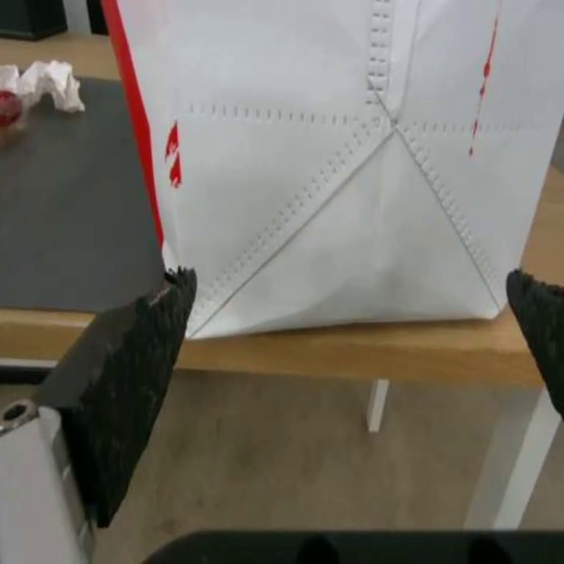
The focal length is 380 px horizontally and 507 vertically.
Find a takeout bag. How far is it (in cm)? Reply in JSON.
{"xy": [346, 153], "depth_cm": 18.6}
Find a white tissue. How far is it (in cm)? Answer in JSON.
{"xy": [62, 87], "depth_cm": 44.4}
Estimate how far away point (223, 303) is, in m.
0.216
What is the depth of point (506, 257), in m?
0.232
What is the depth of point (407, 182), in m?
0.196
